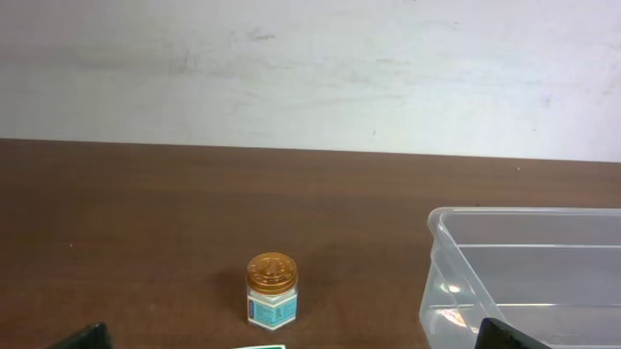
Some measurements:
would the little jar be more than 7.7 centimeters across
a. Yes
b. No
-> b
What's the end-to-end length of the little jar?
a. 3.0 centimeters
b. 6.0 centimeters
-> b
